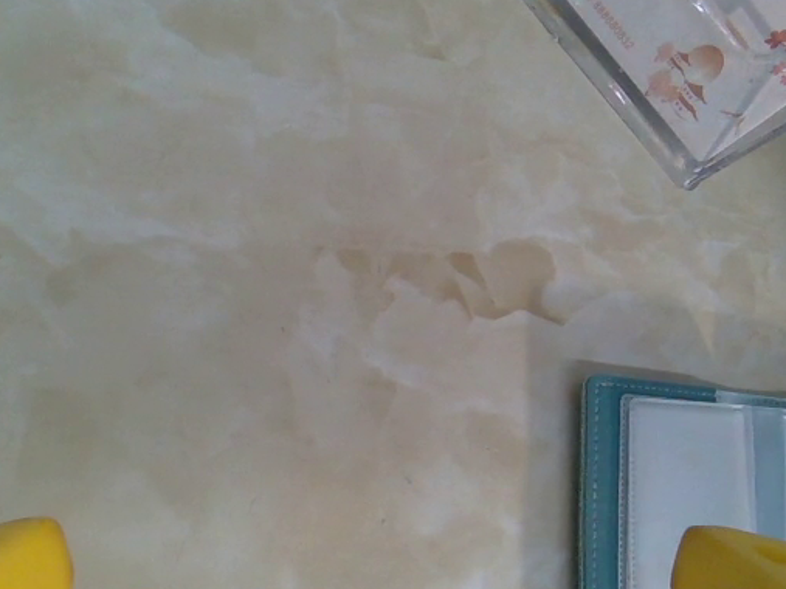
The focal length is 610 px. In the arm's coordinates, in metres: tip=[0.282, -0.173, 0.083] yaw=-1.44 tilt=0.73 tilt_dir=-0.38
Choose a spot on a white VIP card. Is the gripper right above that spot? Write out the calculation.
White VIP card: pixel (723, 39)
Going straight down, the gripper lands at: (259, 504)
Gap right in the image ≈ 0.144 m
Gap up in the image ≈ 0.152 m
Image right, in the arm's axes = (cos(yaw), sin(yaw)) = (cos(-1.44), sin(-1.44)) = (0.130, -0.991)
Image up, in the arm's axes = (-sin(yaw), cos(yaw)) = (0.991, 0.130)
Move = gap right × image right + gap up × image up = 0.144 × (0.130, -0.991) + 0.152 × (0.991, 0.130) = (0.169, -0.123) m
Goal = tip + move = (0.282, -0.173) + (0.169, -0.123) = (0.451, -0.296) m
Length of the move = √(0.169² + (-0.123)²) = 0.209 m
Lined up (within 0.02 m)? 0.209 ≥ 0.02, so no
